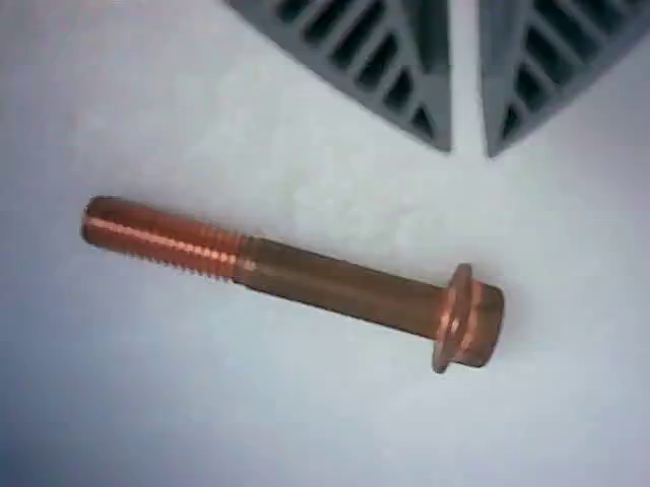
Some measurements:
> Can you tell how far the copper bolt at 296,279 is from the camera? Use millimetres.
The depth is 175 millimetres.
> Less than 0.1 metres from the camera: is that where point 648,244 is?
no
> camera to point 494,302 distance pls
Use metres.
0.167 metres or so.
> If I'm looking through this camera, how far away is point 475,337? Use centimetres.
That's 16.4 centimetres.
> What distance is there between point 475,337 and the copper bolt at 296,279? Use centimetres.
Around 6.8 centimetres.
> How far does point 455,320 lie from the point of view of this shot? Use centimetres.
16.1 centimetres or so.
